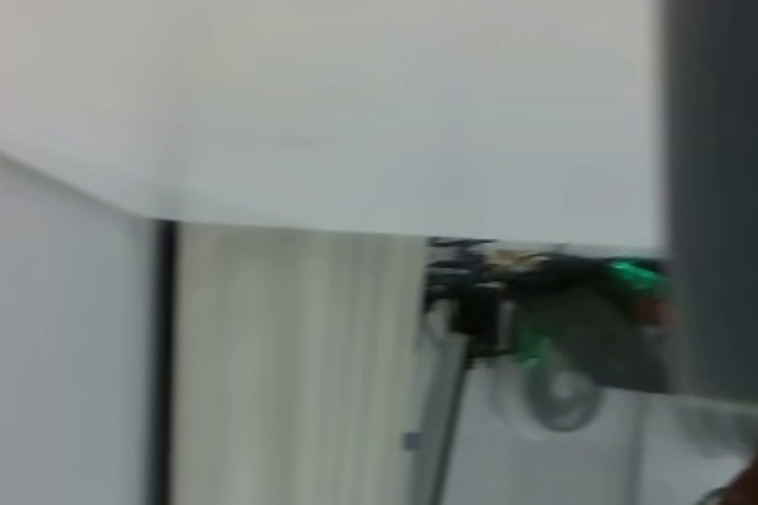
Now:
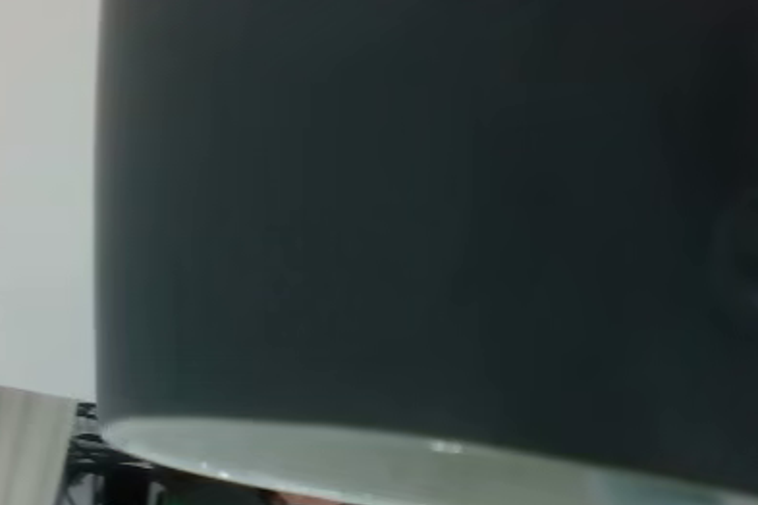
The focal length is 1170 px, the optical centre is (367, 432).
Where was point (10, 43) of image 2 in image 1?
out of view
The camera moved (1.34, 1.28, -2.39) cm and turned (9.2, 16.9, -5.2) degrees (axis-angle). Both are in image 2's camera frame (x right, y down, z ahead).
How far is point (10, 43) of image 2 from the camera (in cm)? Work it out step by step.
Same point in image 1: out of view, so can't triangulate
Depth by eye ≈ 25.3 cm
